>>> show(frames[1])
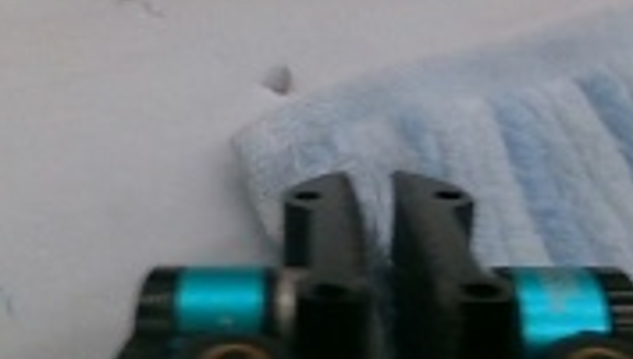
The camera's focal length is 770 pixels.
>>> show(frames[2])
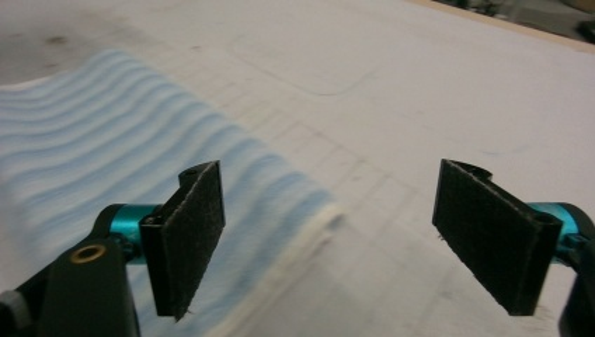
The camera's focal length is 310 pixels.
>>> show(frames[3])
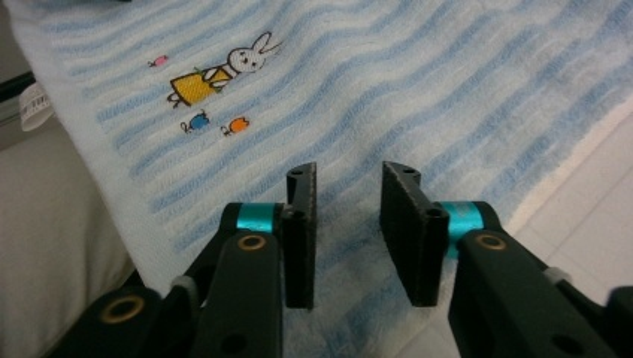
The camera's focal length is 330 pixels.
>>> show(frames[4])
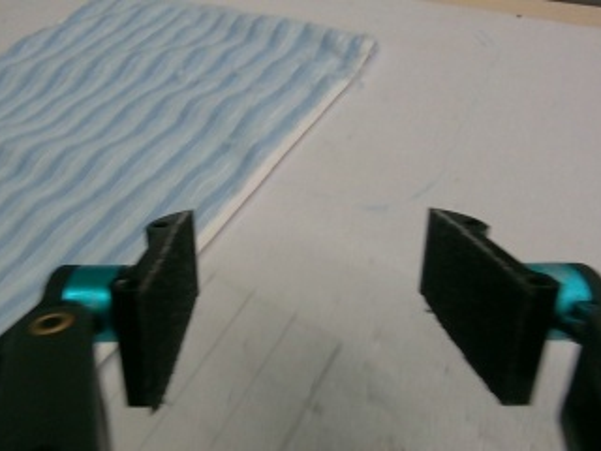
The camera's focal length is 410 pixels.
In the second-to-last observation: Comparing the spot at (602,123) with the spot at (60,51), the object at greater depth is the spot at (60,51).
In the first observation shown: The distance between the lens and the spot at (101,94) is 13.5 centimeters.
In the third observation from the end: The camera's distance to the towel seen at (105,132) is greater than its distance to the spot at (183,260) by 15.0 centimeters.
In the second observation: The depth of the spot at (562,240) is 6.7 centimeters.
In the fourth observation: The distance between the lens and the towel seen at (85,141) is 22.6 centimeters.
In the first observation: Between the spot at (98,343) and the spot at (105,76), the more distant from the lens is the spot at (105,76).
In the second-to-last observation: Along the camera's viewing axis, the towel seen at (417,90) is 16.3 centimeters out.
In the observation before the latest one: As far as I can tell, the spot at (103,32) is 19.4 centimeters from the camera.
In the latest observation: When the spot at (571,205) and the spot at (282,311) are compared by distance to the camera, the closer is the spot at (282,311).
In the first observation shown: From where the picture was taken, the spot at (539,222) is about 10.9 centimeters away.
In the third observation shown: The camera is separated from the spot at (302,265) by 7.5 centimeters.
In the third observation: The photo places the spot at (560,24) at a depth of 16.6 centimeters.
